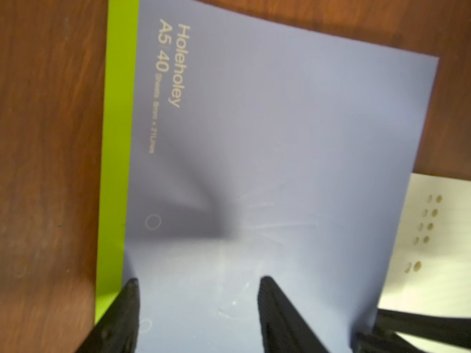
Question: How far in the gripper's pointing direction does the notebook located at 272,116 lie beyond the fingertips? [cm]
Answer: 4.2 centimetres

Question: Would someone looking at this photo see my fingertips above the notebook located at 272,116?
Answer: no

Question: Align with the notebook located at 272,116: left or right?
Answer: right

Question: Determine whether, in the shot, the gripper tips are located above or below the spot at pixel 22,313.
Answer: above

